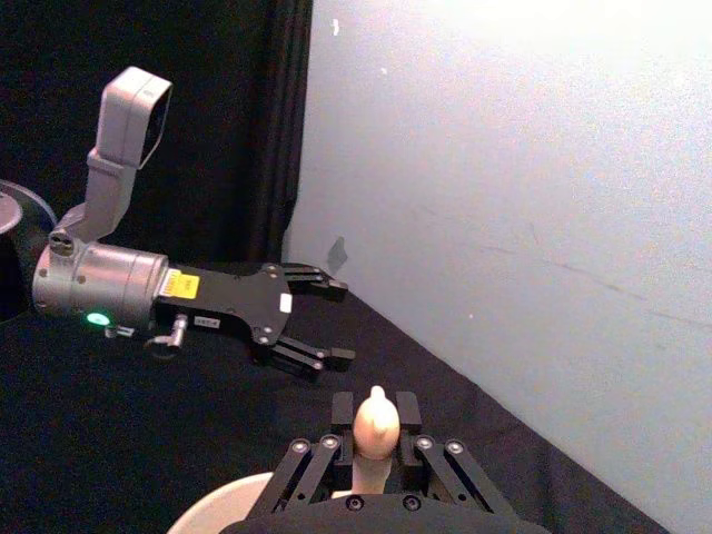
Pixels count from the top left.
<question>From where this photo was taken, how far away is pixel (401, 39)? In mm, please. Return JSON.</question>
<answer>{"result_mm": 658}</answer>
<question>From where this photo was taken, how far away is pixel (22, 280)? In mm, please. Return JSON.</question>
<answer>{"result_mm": 293}</answer>
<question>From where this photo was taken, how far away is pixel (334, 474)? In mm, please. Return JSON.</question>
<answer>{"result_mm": 130}</answer>
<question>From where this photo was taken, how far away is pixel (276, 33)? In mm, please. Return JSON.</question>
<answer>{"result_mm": 882}</answer>
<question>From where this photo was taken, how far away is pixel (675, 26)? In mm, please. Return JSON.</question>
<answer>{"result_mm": 361}</answer>
